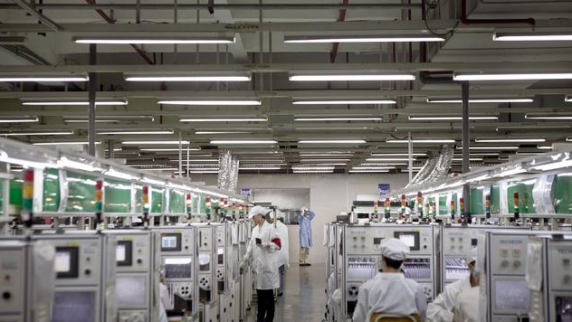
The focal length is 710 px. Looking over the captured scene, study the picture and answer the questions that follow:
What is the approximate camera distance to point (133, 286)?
5.85m

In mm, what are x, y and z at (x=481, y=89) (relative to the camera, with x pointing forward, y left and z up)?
(10075, -2782, 1013)

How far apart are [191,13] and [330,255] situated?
5277 mm

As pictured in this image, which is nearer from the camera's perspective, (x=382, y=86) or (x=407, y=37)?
(x=407, y=37)

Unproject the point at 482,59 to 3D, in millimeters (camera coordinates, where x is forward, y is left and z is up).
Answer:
(8598, -2396, 1239)

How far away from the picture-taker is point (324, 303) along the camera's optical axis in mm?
15122

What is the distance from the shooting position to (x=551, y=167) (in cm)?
645

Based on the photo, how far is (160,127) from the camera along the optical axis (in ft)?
42.0

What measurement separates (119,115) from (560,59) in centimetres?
697

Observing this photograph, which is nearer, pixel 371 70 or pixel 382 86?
pixel 371 70

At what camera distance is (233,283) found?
37.0 feet

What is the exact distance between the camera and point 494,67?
26.2 ft

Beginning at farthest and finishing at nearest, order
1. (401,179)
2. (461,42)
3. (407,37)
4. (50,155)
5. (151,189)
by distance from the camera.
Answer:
(401,179) → (151,189) → (461,42) → (407,37) → (50,155)

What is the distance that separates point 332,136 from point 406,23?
779 centimetres

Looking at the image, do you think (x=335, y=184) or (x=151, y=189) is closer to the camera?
(x=151, y=189)

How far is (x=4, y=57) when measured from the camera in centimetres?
1022

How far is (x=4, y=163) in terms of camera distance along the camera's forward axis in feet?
20.9

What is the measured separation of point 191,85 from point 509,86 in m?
6.21

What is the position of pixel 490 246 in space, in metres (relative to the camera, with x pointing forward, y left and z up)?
(5.11, -1.48, -0.62)

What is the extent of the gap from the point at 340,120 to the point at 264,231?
120 inches

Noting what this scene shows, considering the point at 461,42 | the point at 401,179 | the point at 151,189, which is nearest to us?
the point at 461,42

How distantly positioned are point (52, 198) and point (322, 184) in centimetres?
2153

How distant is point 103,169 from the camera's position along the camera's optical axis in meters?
6.46
